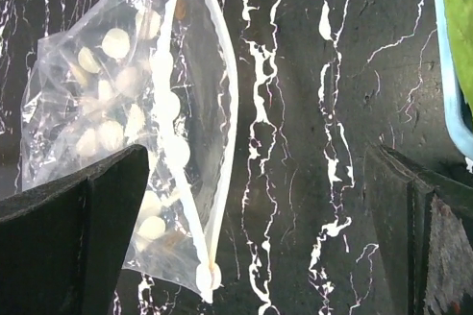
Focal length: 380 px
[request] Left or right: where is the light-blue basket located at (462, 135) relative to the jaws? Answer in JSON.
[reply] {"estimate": "right"}
